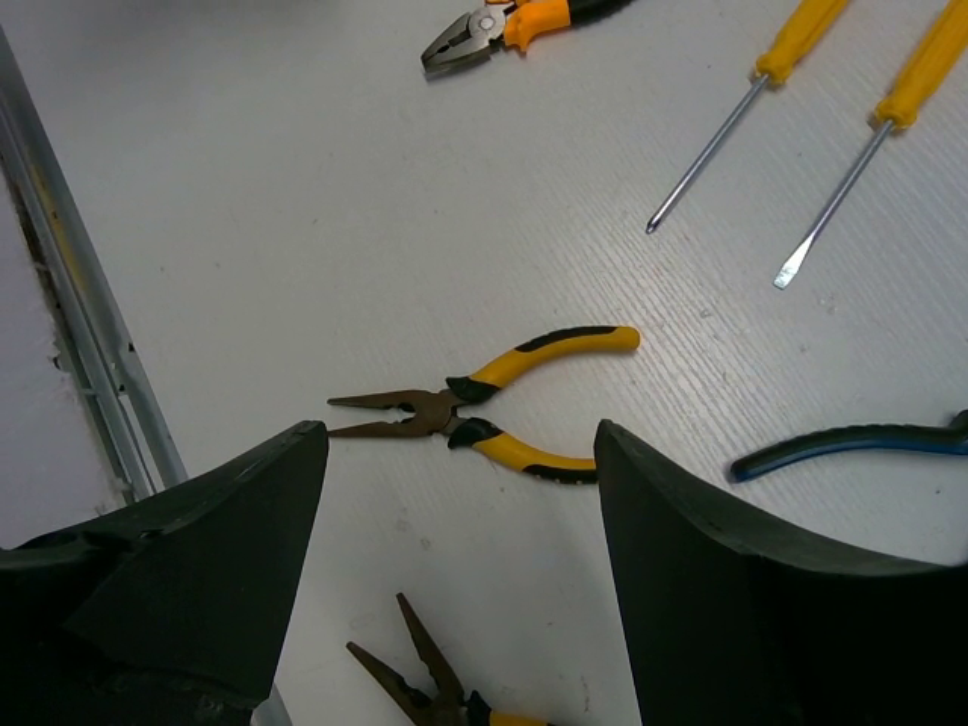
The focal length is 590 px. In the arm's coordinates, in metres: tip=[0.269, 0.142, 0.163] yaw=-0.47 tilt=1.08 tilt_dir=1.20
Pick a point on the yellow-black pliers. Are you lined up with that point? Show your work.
Yellow-black pliers: at (434, 409)
Spot straight below the gripper: (524, 459)
Error right in the picture ≈ -0.046 m
Error up in the picture ≈ 0.025 m
Picture right, in the arm's axes = (cos(yaw), sin(yaw)) = (cos(-0.47), sin(-0.47)) = (0.892, -0.453)
Picture up, in the arm's axes = (-sin(yaw), cos(yaw)) = (0.453, 0.892)
Move = error right × picture right + error up × picture up = -0.046 × (0.892, -0.453) + 0.025 × (0.453, 0.892) = (-0.030, 0.043) m
New position = tip + move = (0.269, 0.142) + (-0.030, 0.043) = (0.239, 0.185) m
Distance to move = √((-0.030)² + 0.043²) = 0.052 m
Lined up (within 0.02 m)? 0.052 ≥ 0.02, so no
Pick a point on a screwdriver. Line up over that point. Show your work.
Screwdriver: at (940, 52)
Spot straight below the gripper: (524, 459)
Error right in the picture ≈ 0.192 m
Error up in the picture ≈ 0.184 m
Picture right, in the arm's axes = (cos(yaw), sin(yaw)) = (cos(-0.47), sin(-0.47)) = (0.892, -0.453)
Picture up, in the arm's axes = (-sin(yaw), cos(yaw)) = (0.453, 0.892)
Move = error right × picture right + error up × picture up = 0.192 × (0.892, -0.453) + 0.184 × (0.453, 0.892) = (0.255, 0.077) m
New position = tip + move = (0.269, 0.142) + (0.255, 0.077) = (0.524, 0.219) m
Distance to move = √(0.255² + 0.077²) = 0.266 m
Lined up before moving (within 0.02 m)? 0.266 ≥ 0.02, so no
